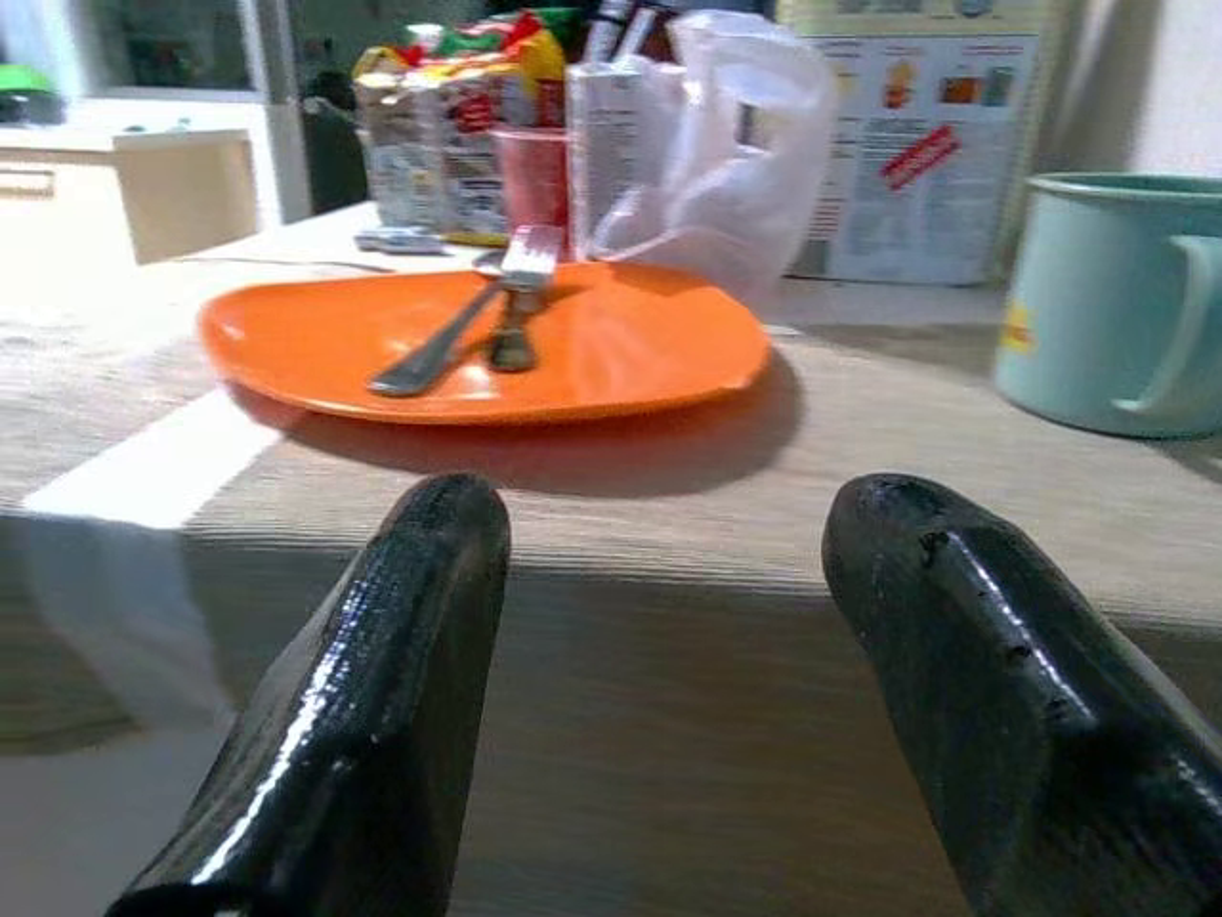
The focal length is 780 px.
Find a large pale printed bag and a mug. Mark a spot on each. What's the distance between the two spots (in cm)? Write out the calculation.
Large pale printed bag: at (718, 201), depth ≈ 38.3 cm
Mug: at (1110, 348), depth ≈ 25.3 cm
Difference across the image ≈ 14.1 cm
Depth difference = 38.3 - 25.3 = 13.0 cm
Distance = √(difference across the image² + depth difference²) = √(14.1² + 13.0²) = 19.2 cm
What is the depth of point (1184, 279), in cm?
23.4
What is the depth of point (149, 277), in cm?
44.5
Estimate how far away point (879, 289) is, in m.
0.465
